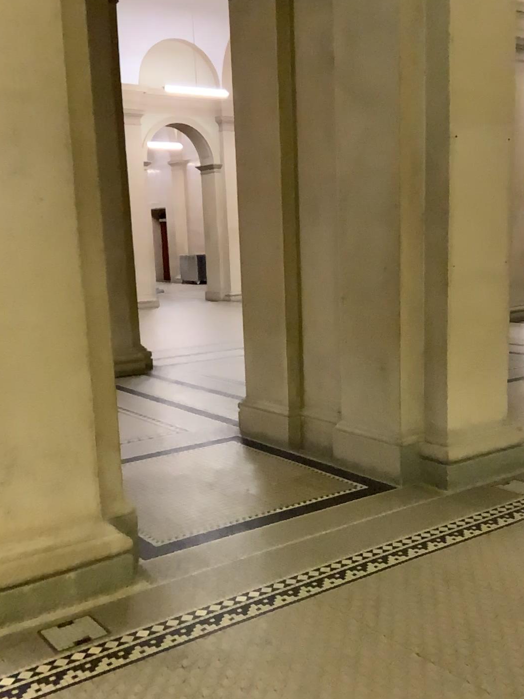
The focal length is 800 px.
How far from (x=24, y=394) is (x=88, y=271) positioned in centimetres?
55

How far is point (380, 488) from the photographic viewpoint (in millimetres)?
4466

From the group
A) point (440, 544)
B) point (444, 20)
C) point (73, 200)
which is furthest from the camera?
point (444, 20)

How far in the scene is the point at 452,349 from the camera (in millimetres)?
4487

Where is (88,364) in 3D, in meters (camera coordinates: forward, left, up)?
(3.26, 0.71, -0.06)

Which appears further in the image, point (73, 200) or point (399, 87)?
point (399, 87)

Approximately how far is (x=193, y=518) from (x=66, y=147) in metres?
1.96

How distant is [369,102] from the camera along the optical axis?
454cm

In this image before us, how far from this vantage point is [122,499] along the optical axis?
3.62 meters

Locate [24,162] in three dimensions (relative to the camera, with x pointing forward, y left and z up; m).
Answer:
(3.04, 0.89, 0.70)

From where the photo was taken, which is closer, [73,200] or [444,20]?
[73,200]

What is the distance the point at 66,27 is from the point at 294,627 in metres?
2.41

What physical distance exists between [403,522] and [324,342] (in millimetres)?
1449

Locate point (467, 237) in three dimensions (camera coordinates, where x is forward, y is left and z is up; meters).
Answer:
(4.46, -1.15, 0.62)

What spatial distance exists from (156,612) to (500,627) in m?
1.29

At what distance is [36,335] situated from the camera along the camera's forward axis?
313cm

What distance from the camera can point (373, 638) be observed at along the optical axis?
277 cm

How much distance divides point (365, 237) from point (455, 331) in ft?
2.48

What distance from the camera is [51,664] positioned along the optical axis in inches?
106

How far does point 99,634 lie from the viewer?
289 cm

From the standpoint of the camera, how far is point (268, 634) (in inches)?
112

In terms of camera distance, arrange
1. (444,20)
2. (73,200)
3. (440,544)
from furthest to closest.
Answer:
(444,20)
(440,544)
(73,200)
